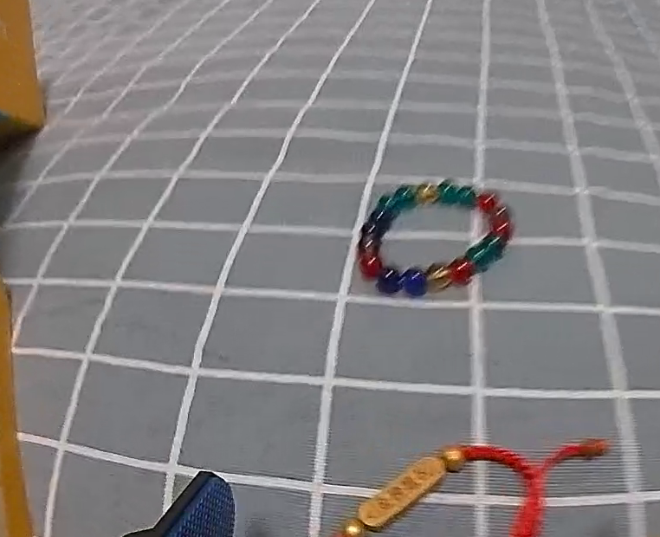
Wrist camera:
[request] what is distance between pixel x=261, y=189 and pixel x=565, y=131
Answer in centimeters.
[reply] 16.7
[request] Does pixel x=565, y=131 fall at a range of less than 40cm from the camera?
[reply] yes
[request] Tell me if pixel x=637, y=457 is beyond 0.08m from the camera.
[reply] yes
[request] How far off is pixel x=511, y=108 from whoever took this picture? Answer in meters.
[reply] 0.290
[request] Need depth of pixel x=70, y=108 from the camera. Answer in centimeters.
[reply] 35.8
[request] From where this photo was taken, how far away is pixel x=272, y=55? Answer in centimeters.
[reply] 36.4
